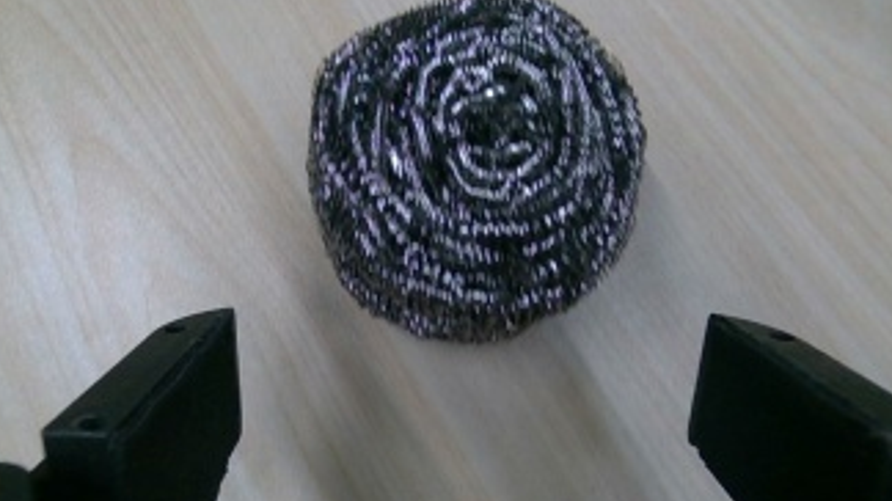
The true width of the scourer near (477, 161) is 56 mm.
